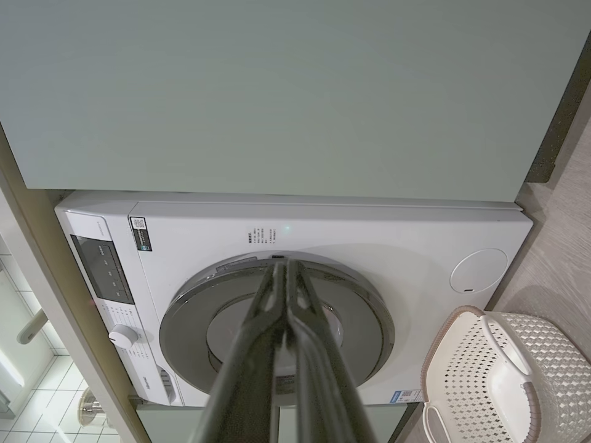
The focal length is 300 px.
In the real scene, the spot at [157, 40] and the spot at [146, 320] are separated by 525 mm, point to point.
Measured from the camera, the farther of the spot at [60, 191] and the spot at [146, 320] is the spot at [146, 320].
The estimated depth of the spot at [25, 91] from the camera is 373 mm.
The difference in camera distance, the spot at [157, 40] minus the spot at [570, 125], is -140 mm.
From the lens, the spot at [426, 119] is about 426 mm away.
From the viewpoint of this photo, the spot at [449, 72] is 396 mm away.
